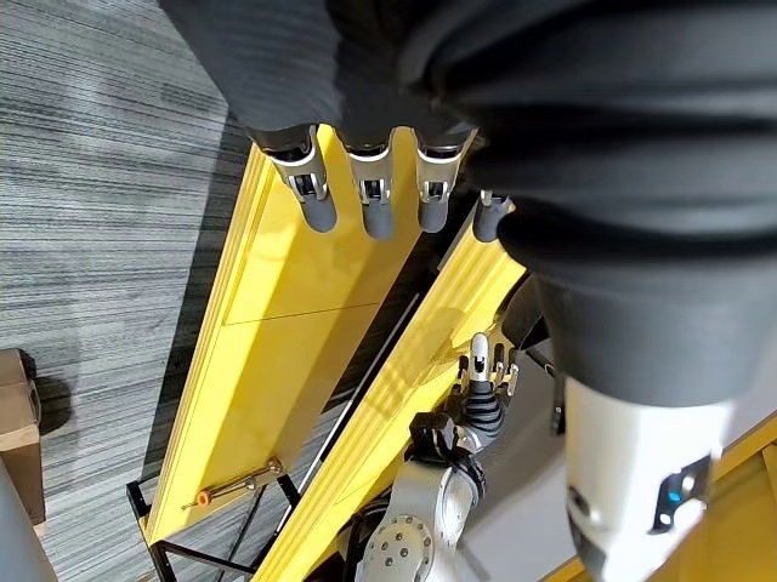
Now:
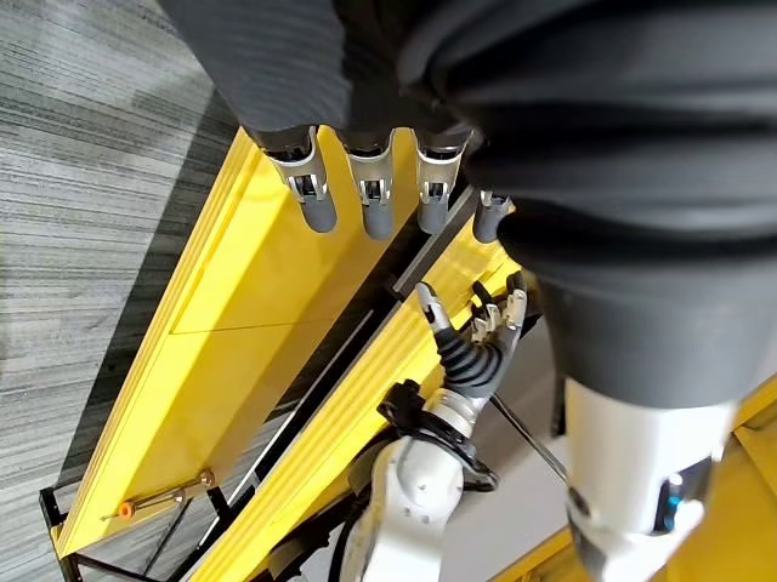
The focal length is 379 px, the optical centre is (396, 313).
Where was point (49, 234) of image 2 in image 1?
[102, 239]
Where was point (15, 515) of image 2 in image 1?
[106, 509]
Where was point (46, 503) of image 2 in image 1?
[133, 496]
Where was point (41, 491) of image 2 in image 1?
[128, 485]
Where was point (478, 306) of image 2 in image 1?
hidden
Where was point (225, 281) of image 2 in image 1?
[268, 269]
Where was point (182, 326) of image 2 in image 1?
[233, 317]
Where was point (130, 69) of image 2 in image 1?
[155, 62]
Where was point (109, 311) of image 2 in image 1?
[168, 310]
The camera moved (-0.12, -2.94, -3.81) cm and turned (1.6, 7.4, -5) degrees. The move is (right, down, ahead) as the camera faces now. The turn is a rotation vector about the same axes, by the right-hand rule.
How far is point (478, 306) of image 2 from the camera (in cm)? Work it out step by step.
Match in image 1: hidden, so can't triangulate
Estimated depth ≈ 39.9 cm
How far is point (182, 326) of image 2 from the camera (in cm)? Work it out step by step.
Match in image 1: (233, 317)
Lens distortion: small
Corrected for the turn = (233, 317) rotated by (-1.6, -7.4, 5) degrees = (171, 311)
Shift in y = 311 - 326 = -15 px
Pixels from centre = 311 - 313 = -2 px
Depth = (focal length * move down - pixels from centre * move ahead) / shift = (379 * (-2.94) - (-2) * (-3.81)) / (-15) = (-1114.26 - 7.62) / (-15) = -1121.88 / (-15) = 74.8 cm
